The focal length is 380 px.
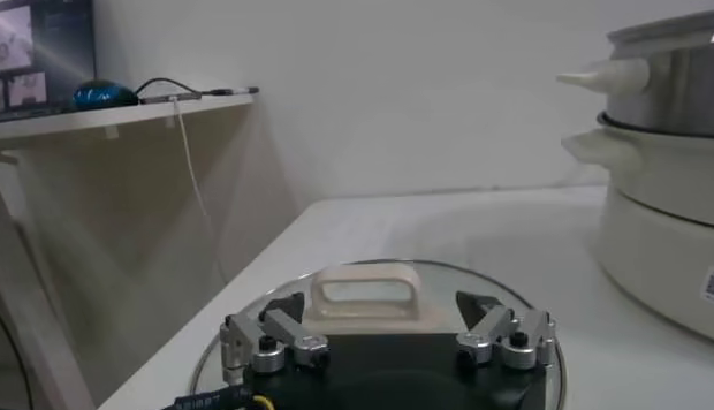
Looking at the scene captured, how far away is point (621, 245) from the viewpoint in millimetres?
318

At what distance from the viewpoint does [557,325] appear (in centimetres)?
30.3

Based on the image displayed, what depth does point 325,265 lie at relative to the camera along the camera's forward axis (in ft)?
1.553

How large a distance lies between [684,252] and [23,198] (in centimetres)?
128.7

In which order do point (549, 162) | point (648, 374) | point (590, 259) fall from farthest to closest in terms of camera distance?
point (549, 162) → point (590, 259) → point (648, 374)

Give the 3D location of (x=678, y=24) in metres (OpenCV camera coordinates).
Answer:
(0.202, -0.113, 0.238)

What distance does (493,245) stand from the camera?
0.454 m

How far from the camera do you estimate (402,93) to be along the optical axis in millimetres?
653

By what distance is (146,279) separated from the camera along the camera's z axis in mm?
941

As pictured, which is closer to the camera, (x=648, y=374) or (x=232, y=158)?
(x=648, y=374)

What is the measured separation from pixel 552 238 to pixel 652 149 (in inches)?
7.90

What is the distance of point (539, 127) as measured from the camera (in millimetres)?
615

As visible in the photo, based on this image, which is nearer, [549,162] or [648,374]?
[648,374]

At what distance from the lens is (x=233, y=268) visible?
0.865m

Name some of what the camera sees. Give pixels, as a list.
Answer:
- white handle [364,291]

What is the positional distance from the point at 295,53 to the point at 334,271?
0.496 m

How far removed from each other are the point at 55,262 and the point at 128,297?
0.754 ft

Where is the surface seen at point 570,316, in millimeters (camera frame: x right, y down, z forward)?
(177, 92, 311)
